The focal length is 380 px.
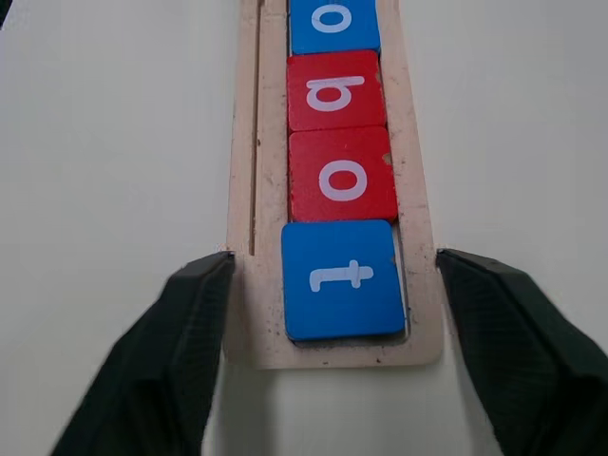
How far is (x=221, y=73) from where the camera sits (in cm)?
14.1

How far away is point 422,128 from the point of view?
0.413 ft

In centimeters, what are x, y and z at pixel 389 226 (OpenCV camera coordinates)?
(2.4, 0.0, 9.8)

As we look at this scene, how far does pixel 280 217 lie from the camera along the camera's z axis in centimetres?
11.1

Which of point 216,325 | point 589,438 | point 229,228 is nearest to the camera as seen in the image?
point 589,438

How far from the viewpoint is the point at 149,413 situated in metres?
0.061

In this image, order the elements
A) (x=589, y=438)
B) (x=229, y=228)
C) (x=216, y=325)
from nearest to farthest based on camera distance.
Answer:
(x=589, y=438)
(x=216, y=325)
(x=229, y=228)

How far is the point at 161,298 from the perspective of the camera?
0.236 ft

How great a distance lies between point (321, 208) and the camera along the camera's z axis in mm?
102

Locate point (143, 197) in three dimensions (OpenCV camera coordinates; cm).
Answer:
(-5.2, -1.0, 12.5)

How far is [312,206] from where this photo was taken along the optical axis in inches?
4.03

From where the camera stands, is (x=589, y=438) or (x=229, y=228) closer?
(x=589, y=438)

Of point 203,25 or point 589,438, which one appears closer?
point 589,438

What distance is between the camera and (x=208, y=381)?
7.7cm

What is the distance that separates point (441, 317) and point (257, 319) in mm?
48

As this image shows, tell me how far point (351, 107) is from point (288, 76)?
0.077 feet

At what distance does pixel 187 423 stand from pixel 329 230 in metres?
0.055

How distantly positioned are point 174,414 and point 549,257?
0.106m

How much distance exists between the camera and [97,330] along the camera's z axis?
4.38 inches

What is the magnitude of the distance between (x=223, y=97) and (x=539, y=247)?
11.5cm

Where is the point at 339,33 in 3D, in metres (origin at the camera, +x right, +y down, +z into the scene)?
(0.014, -0.064, 0.123)
